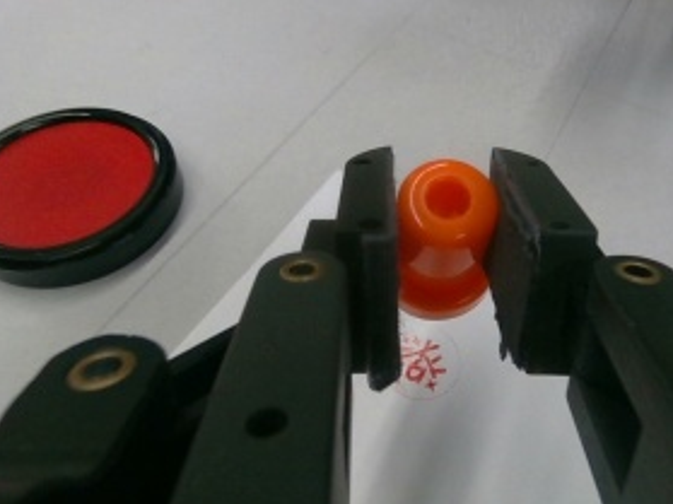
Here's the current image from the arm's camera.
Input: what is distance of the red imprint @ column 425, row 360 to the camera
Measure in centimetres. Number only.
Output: 14.9
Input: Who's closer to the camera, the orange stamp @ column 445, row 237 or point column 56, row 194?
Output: orange stamp @ column 445, row 237
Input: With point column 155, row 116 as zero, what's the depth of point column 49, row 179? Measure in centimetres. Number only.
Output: -3.4
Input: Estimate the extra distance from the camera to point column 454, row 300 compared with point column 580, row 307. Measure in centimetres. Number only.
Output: 2.3
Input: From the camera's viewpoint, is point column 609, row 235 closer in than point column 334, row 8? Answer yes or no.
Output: yes
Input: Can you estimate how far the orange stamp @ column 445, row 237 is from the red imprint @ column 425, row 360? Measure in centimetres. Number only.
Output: 7.0
